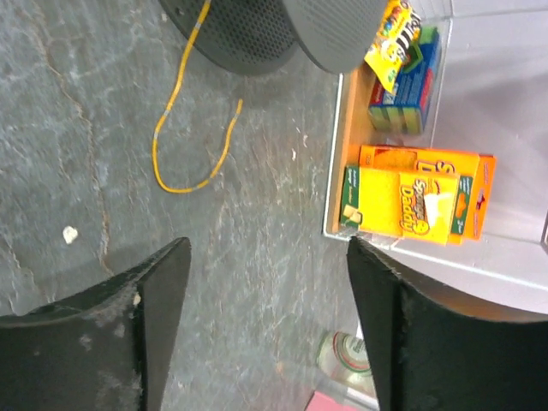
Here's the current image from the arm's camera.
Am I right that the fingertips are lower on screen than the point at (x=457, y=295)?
No.
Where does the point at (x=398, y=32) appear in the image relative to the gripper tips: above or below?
Above.
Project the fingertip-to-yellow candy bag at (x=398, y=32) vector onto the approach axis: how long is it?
0.311 m.
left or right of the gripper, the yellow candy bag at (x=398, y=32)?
Right.
